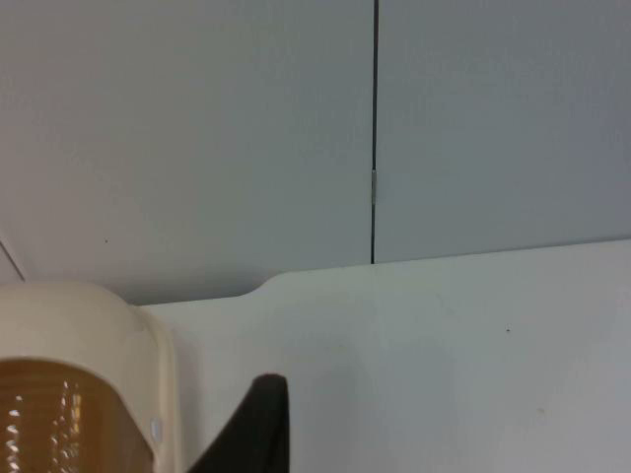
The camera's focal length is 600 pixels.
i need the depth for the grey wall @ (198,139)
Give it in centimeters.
It's 41.4 centimeters away.
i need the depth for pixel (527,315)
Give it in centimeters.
It's 45.7 centimeters away.
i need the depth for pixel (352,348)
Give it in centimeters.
It's 44.2 centimeters away.
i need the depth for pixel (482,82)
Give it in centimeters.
It's 40.8 centimeters away.
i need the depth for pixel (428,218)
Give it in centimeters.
It's 50.0 centimeters away.
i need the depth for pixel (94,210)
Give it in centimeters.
It's 44.7 centimeters away.
